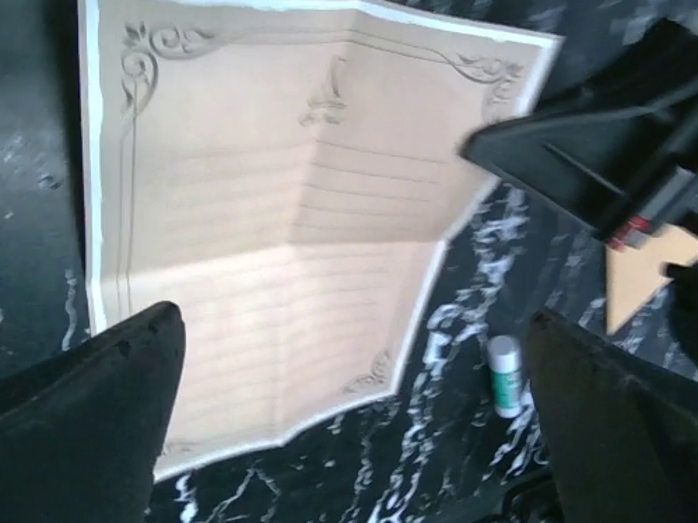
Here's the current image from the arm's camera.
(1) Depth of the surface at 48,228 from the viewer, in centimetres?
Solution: 23.5 centimetres
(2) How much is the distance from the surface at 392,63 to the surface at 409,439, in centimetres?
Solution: 29.3 centimetres
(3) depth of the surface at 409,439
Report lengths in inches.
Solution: 17.9 inches
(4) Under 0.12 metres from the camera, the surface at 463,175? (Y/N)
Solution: N
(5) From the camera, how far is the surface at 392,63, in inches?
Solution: 10.3 inches
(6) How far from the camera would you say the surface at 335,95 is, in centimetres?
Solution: 26.8 centimetres
